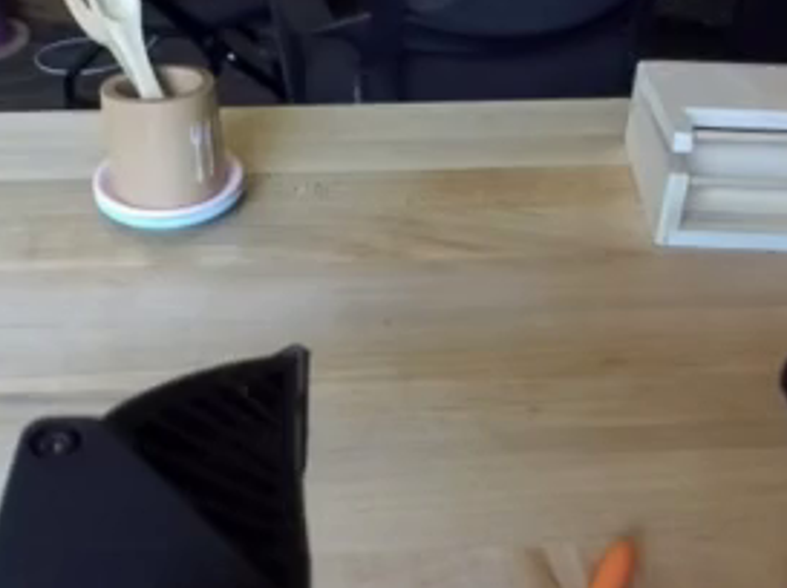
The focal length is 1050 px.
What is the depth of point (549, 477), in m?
0.38
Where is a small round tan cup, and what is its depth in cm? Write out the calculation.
Location: (165, 139)
Endpoints: (106, 148), (220, 129)
Size in the image = √((220 − 106)² + (148 − 129)²) = 116 px
True size ≈ 5.5 cm
Depth = focal length × true size / size in the image = 1050 × 5.5 / 116 = 49.8 cm
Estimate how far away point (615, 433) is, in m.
0.39
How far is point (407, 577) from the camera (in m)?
0.34
